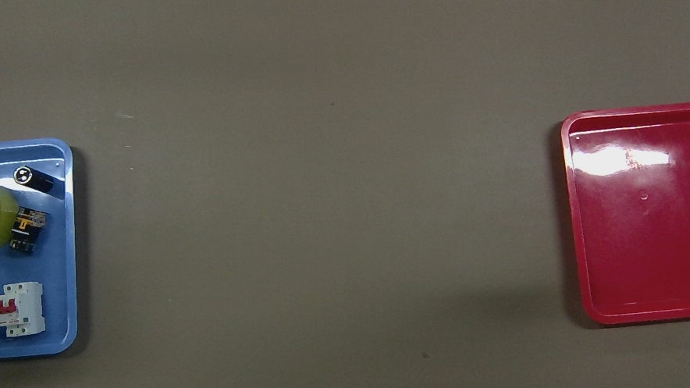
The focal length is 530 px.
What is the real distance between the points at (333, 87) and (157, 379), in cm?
54.4
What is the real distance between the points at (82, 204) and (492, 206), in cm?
65.2
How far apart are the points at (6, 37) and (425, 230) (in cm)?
76.2
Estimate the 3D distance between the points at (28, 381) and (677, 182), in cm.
106.2
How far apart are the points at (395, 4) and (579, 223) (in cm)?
46.3
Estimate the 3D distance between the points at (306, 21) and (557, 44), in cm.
41.8
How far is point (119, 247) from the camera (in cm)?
84.9
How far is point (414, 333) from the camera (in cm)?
83.9
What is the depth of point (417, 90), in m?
0.88
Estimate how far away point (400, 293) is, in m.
0.84
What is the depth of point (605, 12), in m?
0.89
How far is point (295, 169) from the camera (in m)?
0.87
